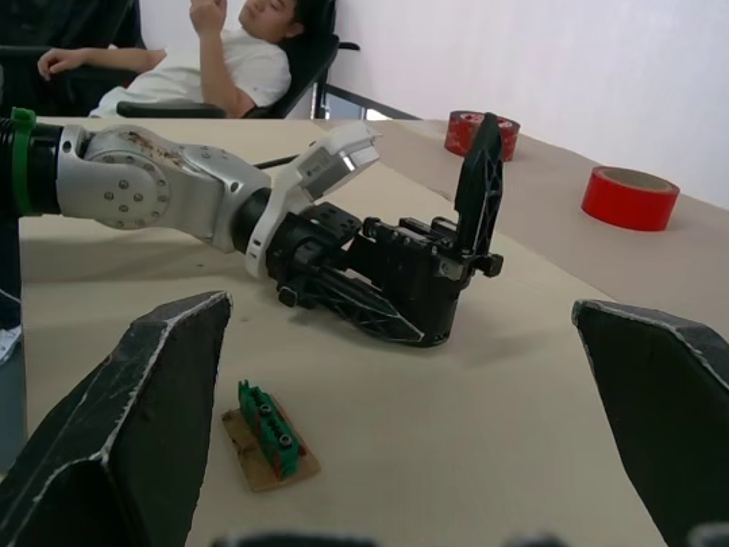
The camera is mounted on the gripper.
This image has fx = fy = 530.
Measured from the camera, pixel x=61, y=285 is 330 millimeters away.
Measured from the camera, pixel x=284, y=408 is 257 millimeters away.
Measured from the camera, pixel x=482, y=368 is 309 millimeters away.
Measured from the camera, pixel x=338, y=434 is 246 millimeters away.
Measured from the camera, pixel x=616, y=74 is 936 millimeters away.
Measured from the camera, pixel x=47, y=230 is 395 millimeters away.
Going straight from pixel x=47, y=230 to pixel x=284, y=408 covers 259 millimeters.
